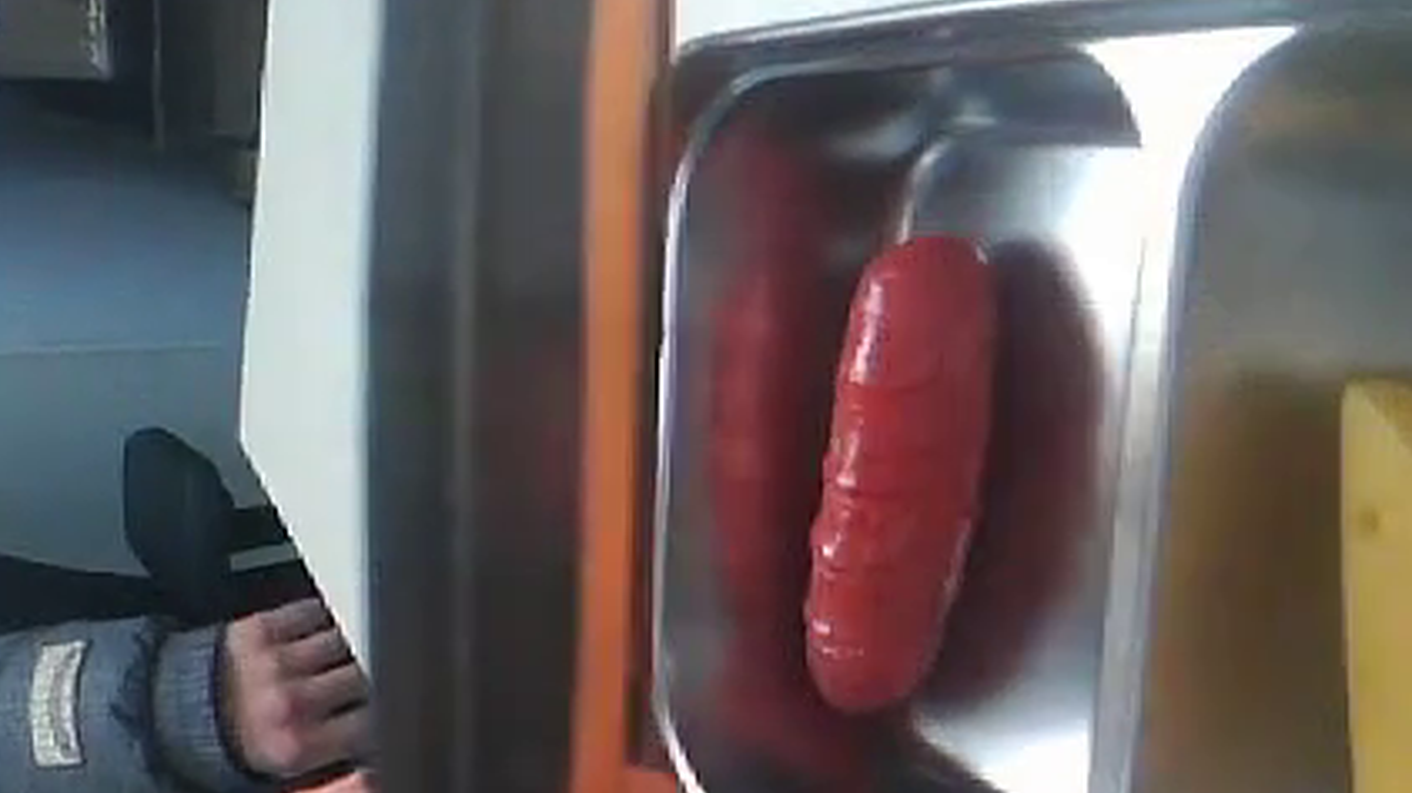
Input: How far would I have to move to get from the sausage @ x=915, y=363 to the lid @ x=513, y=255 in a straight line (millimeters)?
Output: Close to 230 millimetres.
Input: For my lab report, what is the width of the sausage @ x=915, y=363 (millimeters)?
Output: I'd say 27 millimetres.
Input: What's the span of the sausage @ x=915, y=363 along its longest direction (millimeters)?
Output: Looks like 90 millimetres.
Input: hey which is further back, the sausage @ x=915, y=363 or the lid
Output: The more distant is the sausage.
